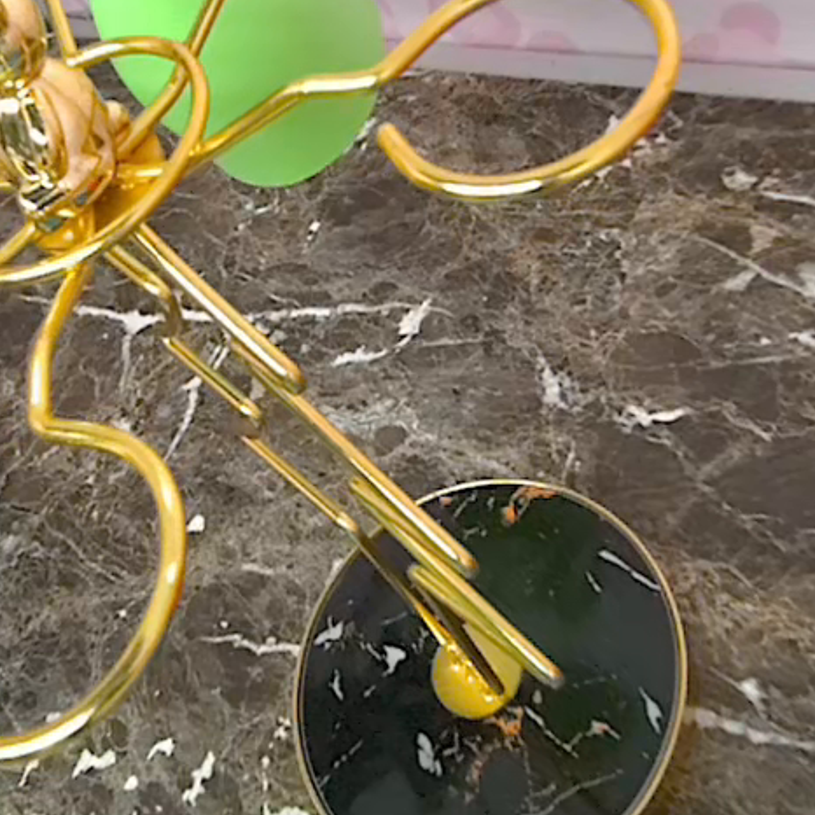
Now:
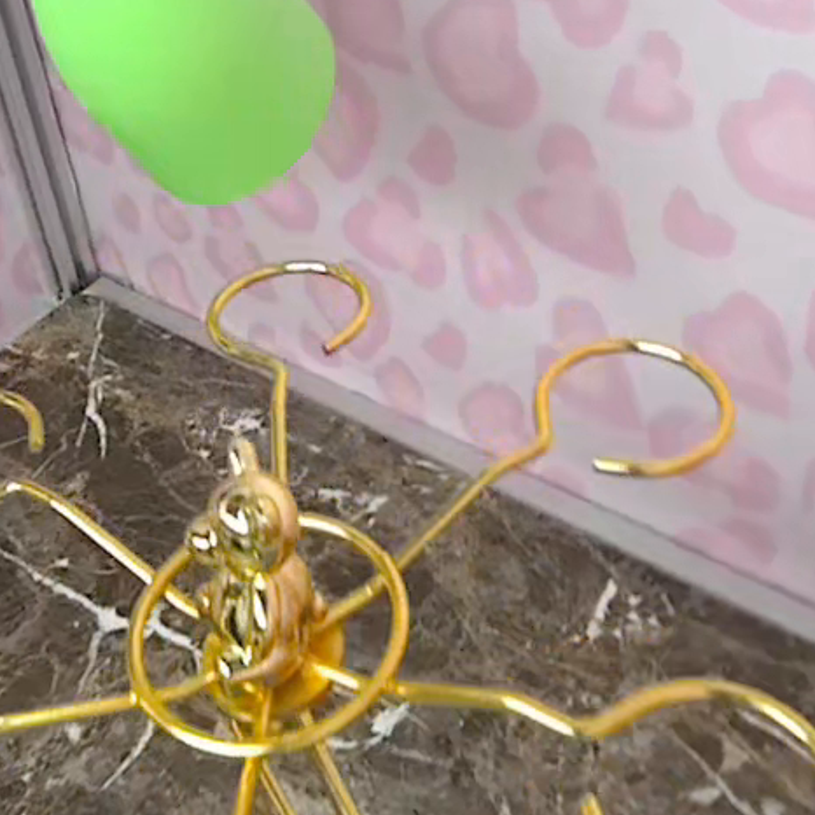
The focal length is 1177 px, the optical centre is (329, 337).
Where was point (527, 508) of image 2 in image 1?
[516, 78]
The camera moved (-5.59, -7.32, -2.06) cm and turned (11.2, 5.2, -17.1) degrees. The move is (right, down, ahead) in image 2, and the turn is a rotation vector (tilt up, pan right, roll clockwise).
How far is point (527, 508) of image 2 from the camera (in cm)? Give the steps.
Same point in image 1: (516, 78)
Lens distortion: small, but non-square pixels can throw off triangulation
Depth ~ 69.5 cm
